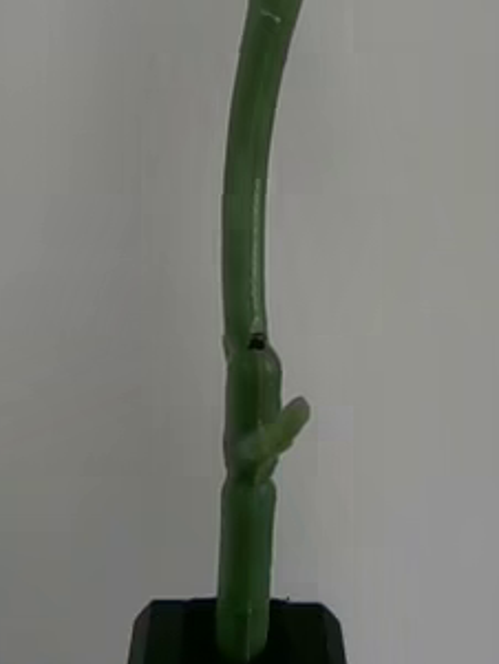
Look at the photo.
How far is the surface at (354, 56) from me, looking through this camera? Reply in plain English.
Estimated at 12.8 inches.
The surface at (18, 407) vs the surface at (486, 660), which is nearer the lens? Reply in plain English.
Looks like the surface at (18, 407).
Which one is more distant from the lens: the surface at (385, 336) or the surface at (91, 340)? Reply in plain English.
The surface at (385, 336) is more distant.
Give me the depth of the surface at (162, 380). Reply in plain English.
I'd say 11.3 inches.
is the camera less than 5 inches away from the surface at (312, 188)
No.
